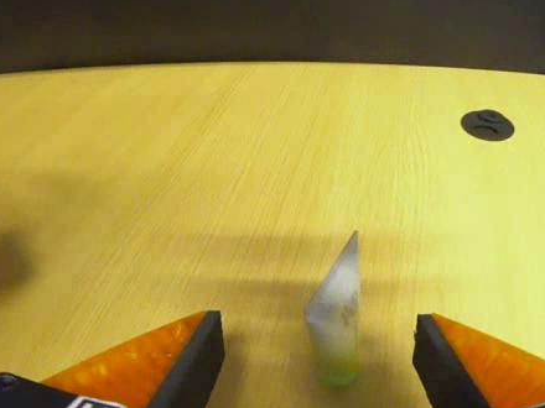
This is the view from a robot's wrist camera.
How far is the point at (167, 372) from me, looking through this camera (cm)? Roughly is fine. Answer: 11 cm
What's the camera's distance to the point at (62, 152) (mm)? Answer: 406 mm
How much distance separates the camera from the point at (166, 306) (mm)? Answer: 258 mm
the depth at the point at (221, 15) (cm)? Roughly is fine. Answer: 45 cm
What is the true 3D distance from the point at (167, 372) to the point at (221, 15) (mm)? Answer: 476 mm
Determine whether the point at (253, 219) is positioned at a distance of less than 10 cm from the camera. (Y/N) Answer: N
